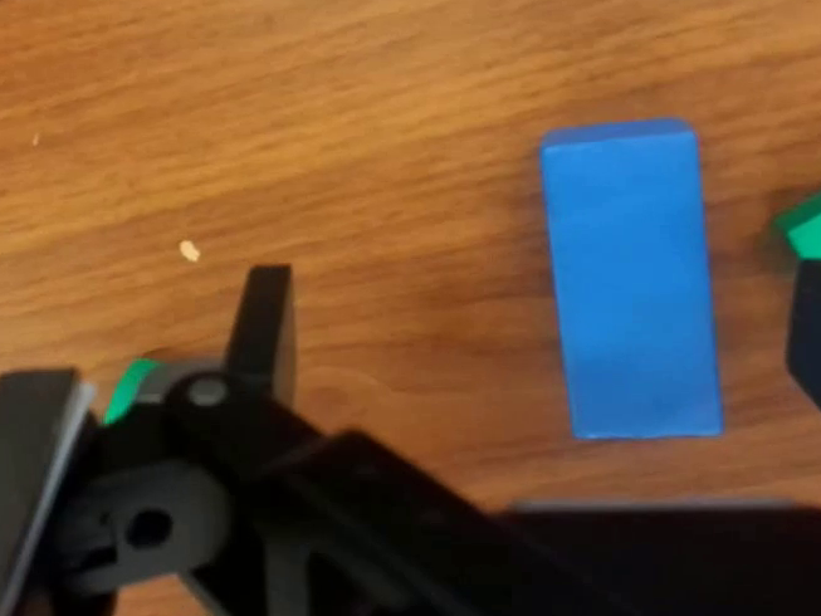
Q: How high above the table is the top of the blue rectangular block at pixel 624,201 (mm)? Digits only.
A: 38
